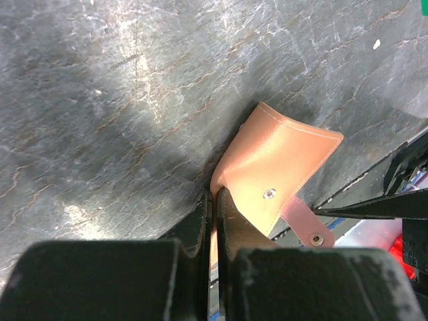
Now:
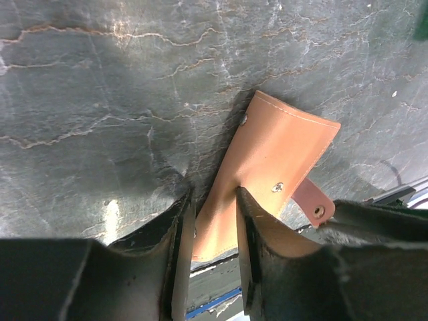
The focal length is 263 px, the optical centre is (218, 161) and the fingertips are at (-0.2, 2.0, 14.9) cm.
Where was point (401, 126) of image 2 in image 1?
[413, 63]
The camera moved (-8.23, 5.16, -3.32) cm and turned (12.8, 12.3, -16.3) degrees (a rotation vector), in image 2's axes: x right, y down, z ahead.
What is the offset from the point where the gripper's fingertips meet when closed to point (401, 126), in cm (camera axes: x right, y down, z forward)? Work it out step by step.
Same point in image 1: (413, 63)
Lens distortion: small
Without the rotation = (413, 63) rotated by (-12.8, -12.3, 16.3) degrees = (341, 175)
Shift in x = 341 - 401 = -60 px
Pixels from centre = 341 - 218 = 123 px
Depth = (focal length * move right - pixels from centre * move ahead) / shift = (263 * (-8.23) - 123 * (-3.32)) / (-60) = (-2164.49 - (-408.36)) / (-60) = -1756.13 / (-60) = 29.3 cm
Right of the camera ~ 20.8 cm
Down from the camera ~ -4.0 cm
From the fingertips = (right, down, depth) - fingertips = (20.8, -4.0, 29.3) - (-0.2, 2.0, 14.9) = (21.0, -6.0, 14.4) cm
Between the fingers? no
